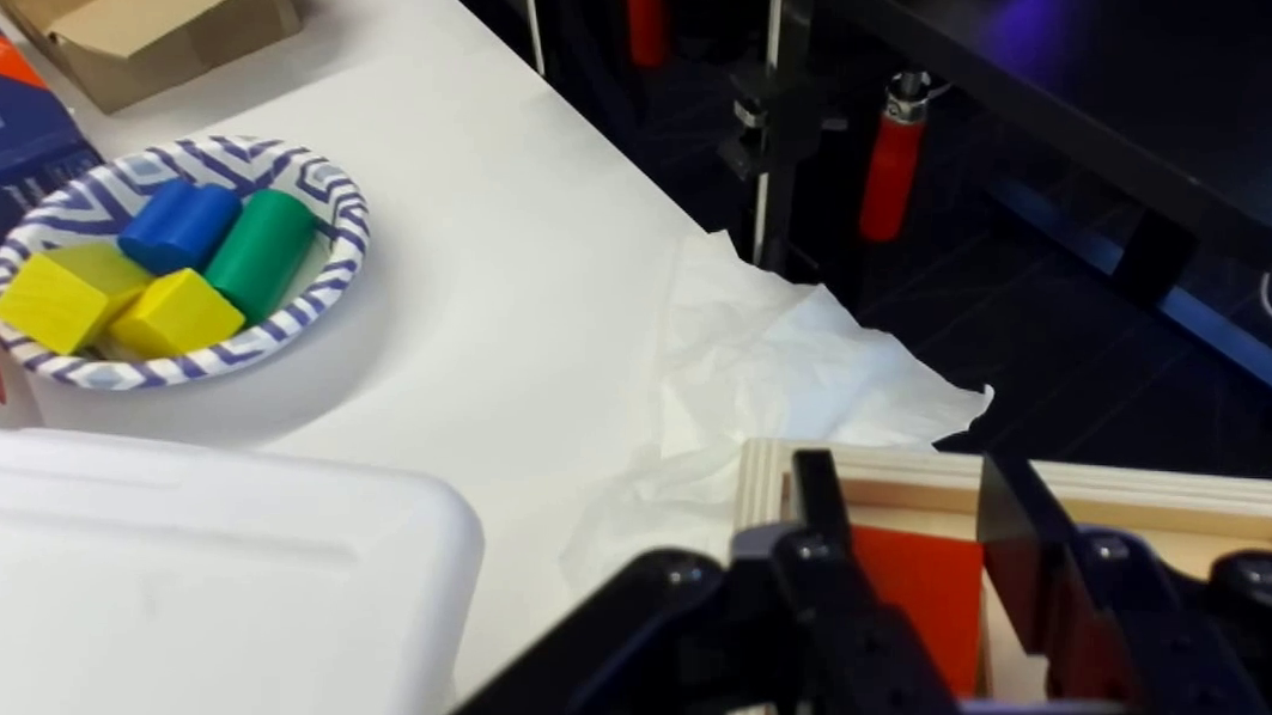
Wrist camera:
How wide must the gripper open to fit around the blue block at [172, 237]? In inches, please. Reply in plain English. Edge to edge, the blue block at [172, 237] spans 2 in.
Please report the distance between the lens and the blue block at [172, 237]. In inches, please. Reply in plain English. The blue block at [172, 237] lies at roughly 15 in from the camera.
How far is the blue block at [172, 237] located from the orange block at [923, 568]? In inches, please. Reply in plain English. distance from the blue block at [172, 237] to the orange block at [923, 568] is roughly 14 in
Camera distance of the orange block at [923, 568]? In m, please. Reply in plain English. The estimated depth of the orange block at [923, 568] from the camera is 0.16 m.
